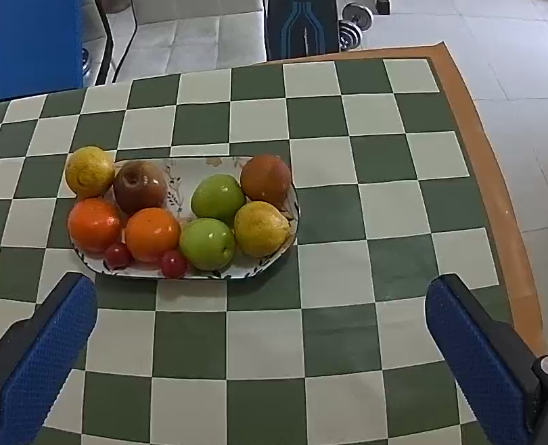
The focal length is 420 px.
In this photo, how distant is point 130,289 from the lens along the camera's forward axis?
1.480 ft

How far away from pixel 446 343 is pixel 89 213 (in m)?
0.414

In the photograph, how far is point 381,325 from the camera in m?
0.423

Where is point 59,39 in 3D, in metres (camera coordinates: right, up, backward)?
(-0.571, 0.467, -0.919)

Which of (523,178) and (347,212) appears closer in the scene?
(347,212)

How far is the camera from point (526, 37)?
65.12 inches

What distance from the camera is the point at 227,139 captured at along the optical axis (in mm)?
540

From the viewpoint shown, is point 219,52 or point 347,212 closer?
point 347,212

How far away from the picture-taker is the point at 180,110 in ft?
1.855

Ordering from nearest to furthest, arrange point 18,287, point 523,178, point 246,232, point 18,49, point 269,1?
point 246,232 < point 18,287 < point 18,49 < point 523,178 < point 269,1

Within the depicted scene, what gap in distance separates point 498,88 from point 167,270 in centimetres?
162.0

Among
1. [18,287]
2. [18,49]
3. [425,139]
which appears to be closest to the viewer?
[18,287]

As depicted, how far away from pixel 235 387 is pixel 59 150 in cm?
40.8

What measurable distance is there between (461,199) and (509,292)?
0.133 meters

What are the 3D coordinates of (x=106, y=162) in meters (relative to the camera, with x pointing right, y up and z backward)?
(-0.192, 0.065, -0.447)

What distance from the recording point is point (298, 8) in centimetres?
151.9

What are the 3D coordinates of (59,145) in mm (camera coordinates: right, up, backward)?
(-315, 106, -549)

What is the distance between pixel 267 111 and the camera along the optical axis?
21.95 inches

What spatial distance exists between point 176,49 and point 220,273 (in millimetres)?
848

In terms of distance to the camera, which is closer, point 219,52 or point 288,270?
point 288,270

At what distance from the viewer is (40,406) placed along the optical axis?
0.258 ft

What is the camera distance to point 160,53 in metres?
1.057

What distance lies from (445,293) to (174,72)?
104.6 cm
